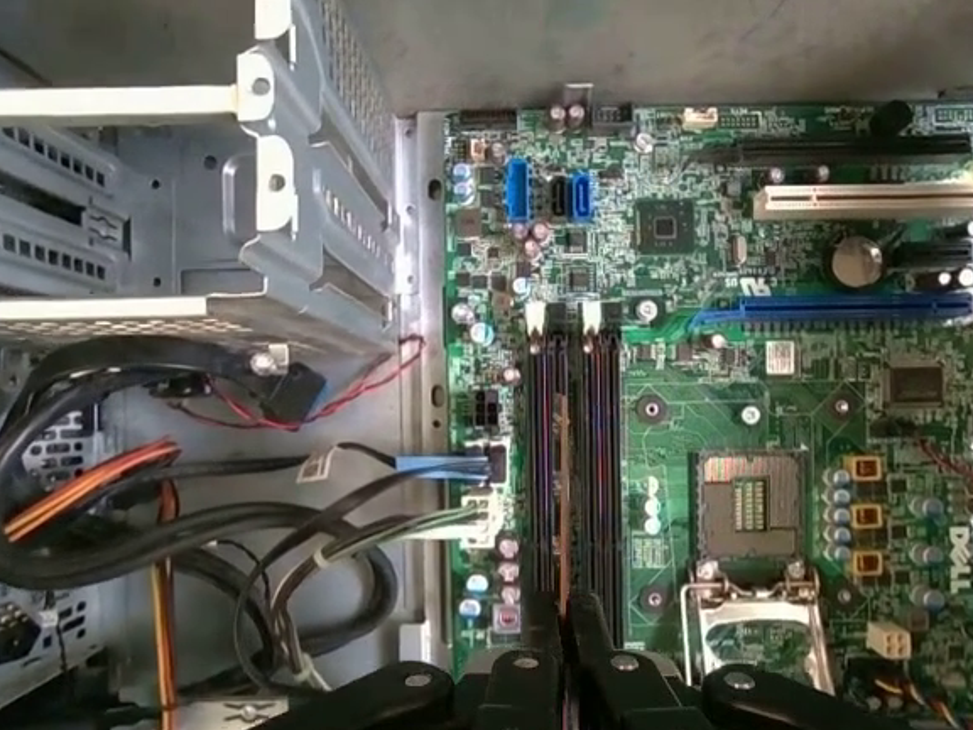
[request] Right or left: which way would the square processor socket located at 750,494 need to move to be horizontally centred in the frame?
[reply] left
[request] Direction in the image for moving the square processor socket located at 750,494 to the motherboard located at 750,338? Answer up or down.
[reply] up
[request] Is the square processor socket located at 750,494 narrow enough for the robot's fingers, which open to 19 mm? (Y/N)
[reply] N
